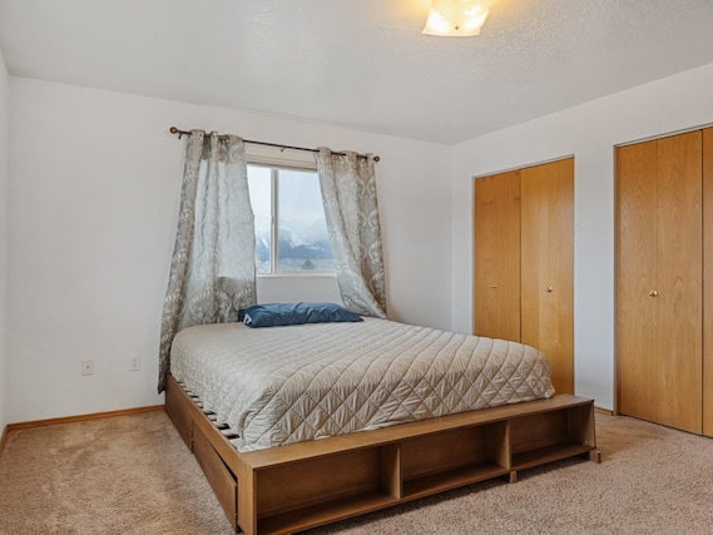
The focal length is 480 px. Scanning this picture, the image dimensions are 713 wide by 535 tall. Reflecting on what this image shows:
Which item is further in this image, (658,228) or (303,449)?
(658,228)

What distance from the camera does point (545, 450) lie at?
251 centimetres

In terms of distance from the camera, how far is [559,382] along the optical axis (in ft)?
12.7

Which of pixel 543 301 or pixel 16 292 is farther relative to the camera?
pixel 543 301

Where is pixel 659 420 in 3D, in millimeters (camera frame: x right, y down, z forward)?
(2034, 1025, 3187)

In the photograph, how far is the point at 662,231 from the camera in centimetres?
319

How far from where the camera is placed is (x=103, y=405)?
3.40m

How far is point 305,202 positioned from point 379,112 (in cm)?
101

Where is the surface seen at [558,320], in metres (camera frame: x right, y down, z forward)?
(1.65, 0.43, 3.89)

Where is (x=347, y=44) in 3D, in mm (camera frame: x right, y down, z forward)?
(-48, -1250, 2688)

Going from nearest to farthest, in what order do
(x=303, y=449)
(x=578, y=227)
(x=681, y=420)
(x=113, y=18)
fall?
(x=303, y=449) < (x=113, y=18) < (x=681, y=420) < (x=578, y=227)

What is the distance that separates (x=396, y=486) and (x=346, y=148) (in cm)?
309

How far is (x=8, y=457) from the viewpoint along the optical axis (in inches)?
104

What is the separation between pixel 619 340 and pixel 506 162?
1812 millimetres

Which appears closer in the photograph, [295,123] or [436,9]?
[436,9]

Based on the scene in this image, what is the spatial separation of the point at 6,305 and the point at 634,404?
424 centimetres

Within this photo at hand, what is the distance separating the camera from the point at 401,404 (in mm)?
2154

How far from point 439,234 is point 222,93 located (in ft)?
8.21

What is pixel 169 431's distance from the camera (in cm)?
308

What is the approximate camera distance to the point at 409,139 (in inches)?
185

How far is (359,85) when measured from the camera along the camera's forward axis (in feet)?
10.9

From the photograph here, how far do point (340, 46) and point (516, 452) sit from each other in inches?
94.7

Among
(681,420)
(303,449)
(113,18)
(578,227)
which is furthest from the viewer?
(578,227)
